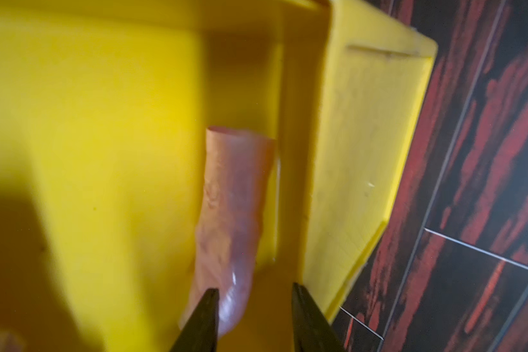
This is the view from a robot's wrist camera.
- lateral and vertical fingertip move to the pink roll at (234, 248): 0.009 meters left / 0.008 meters up
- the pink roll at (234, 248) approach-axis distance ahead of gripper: 0.021 meters
